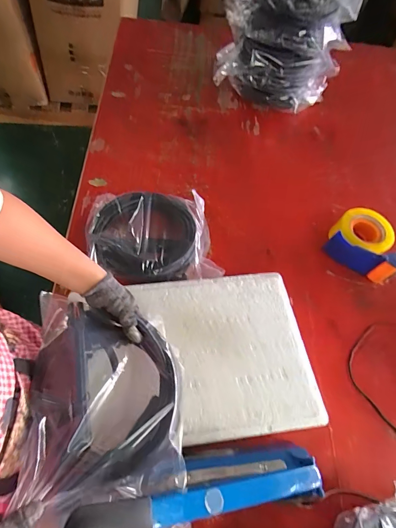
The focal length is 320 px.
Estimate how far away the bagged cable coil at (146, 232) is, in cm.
69.3
